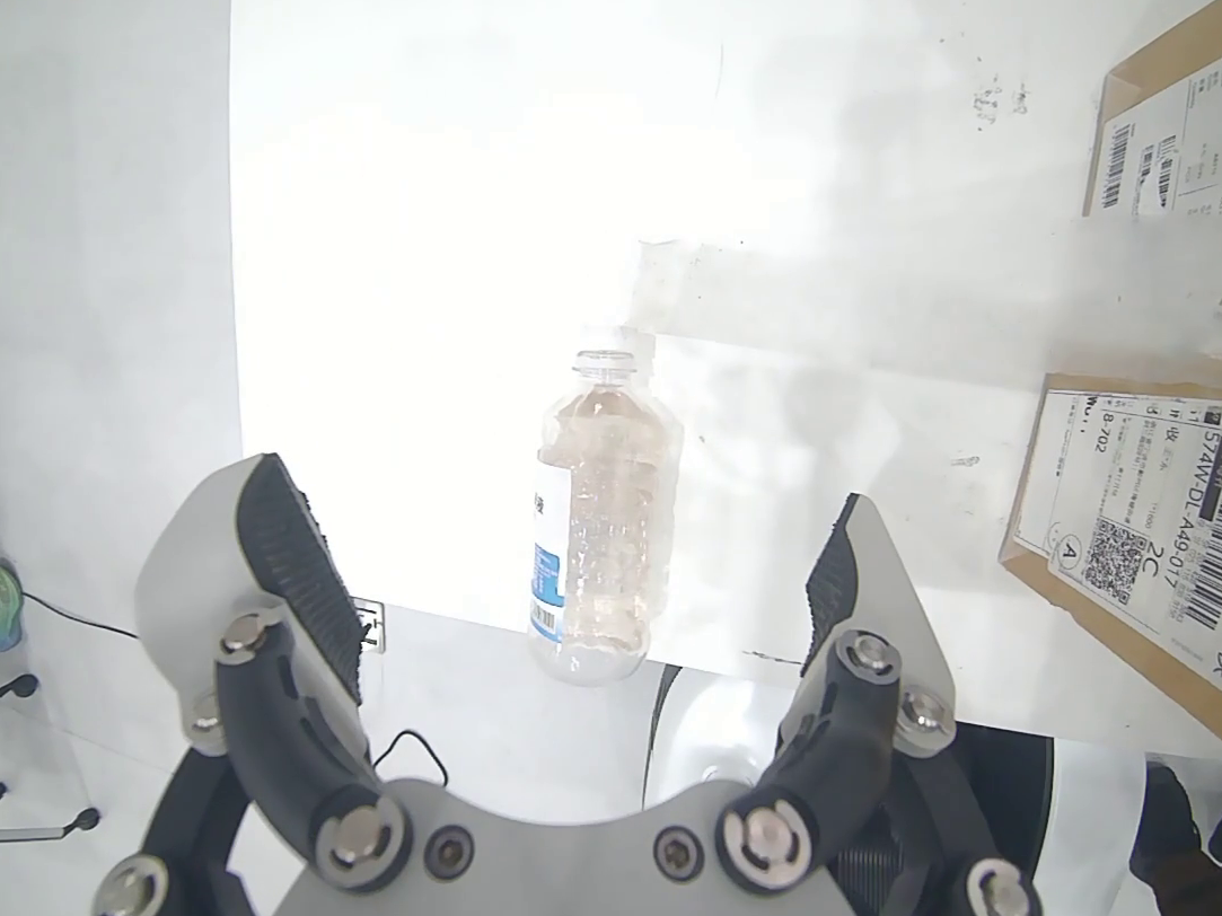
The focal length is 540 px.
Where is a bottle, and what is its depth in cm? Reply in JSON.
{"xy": [606, 441], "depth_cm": 22.8}
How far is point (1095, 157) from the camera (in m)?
0.22
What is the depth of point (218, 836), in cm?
7.5
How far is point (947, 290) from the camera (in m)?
0.25
